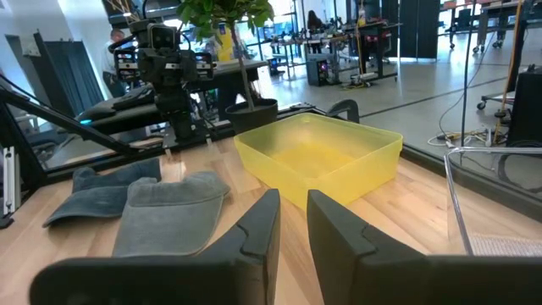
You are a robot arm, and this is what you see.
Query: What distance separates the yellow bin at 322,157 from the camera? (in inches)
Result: approx. 21.4 in
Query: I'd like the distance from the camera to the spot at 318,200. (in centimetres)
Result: approx. 9.3 cm
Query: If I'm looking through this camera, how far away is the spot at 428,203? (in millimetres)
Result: approx. 365 mm
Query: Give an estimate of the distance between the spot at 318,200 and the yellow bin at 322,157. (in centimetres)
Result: approx. 46.0 cm
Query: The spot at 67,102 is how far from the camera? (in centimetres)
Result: approx. 327.6 cm
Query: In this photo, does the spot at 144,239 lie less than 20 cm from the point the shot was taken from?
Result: no
